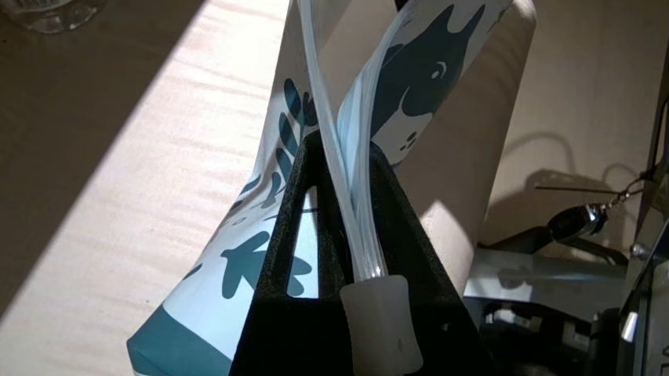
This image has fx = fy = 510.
The point at <470, 107> lies at roughly 0.304m from the camera.
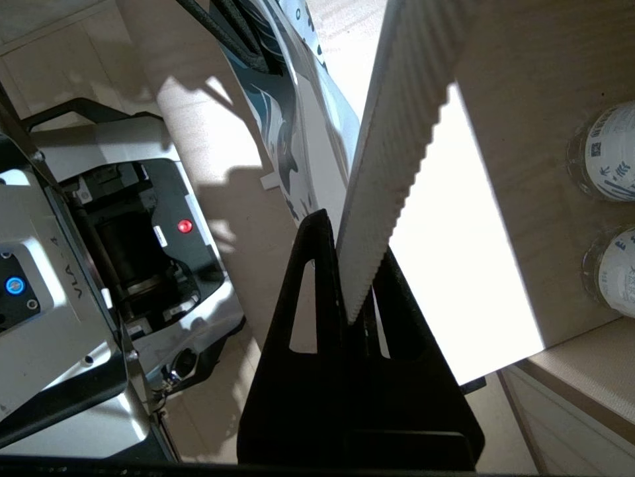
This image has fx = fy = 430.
The point at <112, 306> lies at roughly 0.433m from the camera.
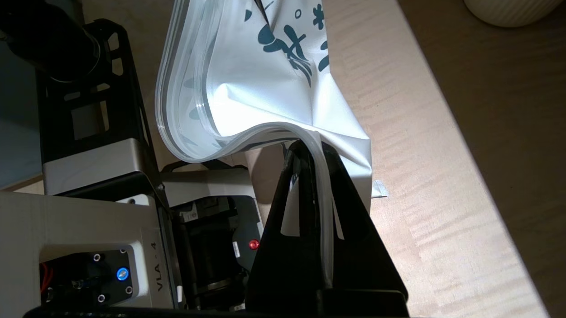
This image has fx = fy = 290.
The point at <238, 200> lies at roughly 0.823m from the camera.
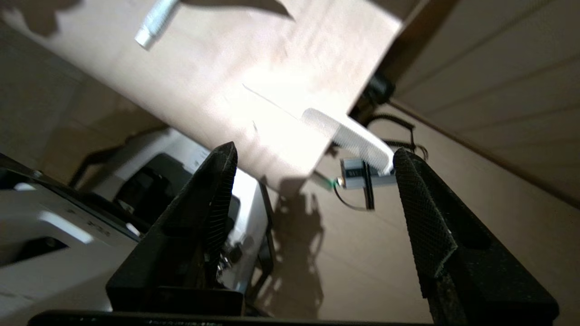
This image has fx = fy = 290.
The point at <71, 226> lies at roughly 0.322m from the camera.
